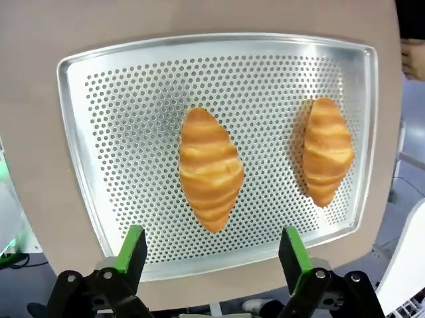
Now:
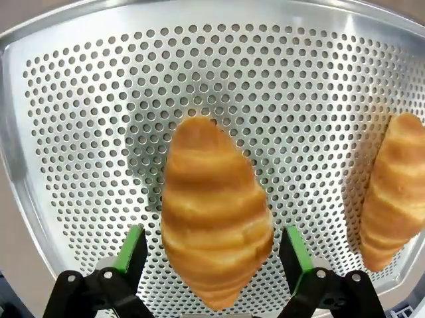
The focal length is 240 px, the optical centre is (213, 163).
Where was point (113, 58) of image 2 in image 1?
[148, 77]
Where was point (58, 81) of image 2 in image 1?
[112, 88]
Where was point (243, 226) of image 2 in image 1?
[225, 162]
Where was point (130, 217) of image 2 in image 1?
[156, 171]
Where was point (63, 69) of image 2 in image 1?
[115, 82]
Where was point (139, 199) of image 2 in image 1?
[163, 159]
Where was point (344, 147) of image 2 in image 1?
[283, 121]
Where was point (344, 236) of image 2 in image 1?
[294, 182]
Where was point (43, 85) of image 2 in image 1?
[101, 91]
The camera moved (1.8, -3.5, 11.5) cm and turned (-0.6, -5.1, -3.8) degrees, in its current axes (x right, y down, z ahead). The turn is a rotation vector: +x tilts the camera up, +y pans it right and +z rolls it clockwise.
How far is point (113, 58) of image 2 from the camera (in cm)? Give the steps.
In image 1: (148, 77)
Lens distortion: too large to triangulate
Estimated depth ≈ 12.3 cm
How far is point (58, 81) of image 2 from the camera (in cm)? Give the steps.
In image 1: (112, 88)
Lens distortion: too large to triangulate
Estimated depth ≈ 12.3 cm
